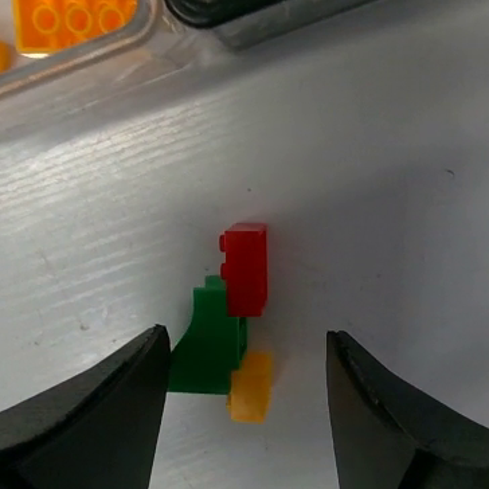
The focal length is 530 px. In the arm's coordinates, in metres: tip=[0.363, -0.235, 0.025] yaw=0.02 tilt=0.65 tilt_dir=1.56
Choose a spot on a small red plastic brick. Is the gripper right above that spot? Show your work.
Small red plastic brick: pixel (243, 241)
Where the gripper would land: (246, 338)
Offset right in the picture ≈ 0.000 m
Offset up in the picture ≈ 0.028 m
Picture right, in the arm's axes = (cos(yaw), sin(yaw)) = (cos(0.02), sin(0.02)) = (1.000, 0.020)
Picture up, in the arm's axes = (-sin(yaw), cos(yaw)) = (-0.020, 1.000)
Move = offset right × picture right + offset up × picture up = 0.000 × (1.000, 0.020) + 0.028 × (-0.020, 1.000) = (-0.001, 0.028) m
Target = tip + move = (0.363, -0.235) + (-0.001, 0.028) = (0.362, -0.207) m
Length of the move = √((-0.001)² + 0.028²) = 0.028 m
Lined up (within 0.02 m)? 0.028 ≥ 0.02, so no
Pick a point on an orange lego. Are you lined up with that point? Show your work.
Orange lego: pixel (55, 18)
Where the gripper would land: (246, 338)
Offset right in the picture ≈ -0.046 m
Offset up in the picture ≈ 0.084 m
Picture right, in the arm's axes = (cos(yaw), sin(yaw)) = (cos(0.02), sin(0.02)) = (1.000, 0.020)
Picture up, in the arm's axes = (-sin(yaw), cos(yaw)) = (-0.020, 1.000)
Move = offset right × picture right + offset up × picture up = -0.046 × (1.000, 0.020) + 0.084 × (-0.020, 1.000) = (-0.048, 0.083) m
Target = tip + move = (0.363, -0.235) + (-0.048, 0.083) = (0.315, -0.152) m
Length of the move = √((-0.048)² + 0.083²) = 0.096 m
Lined up (within 0.02 m)? 0.096 ≥ 0.02, so no
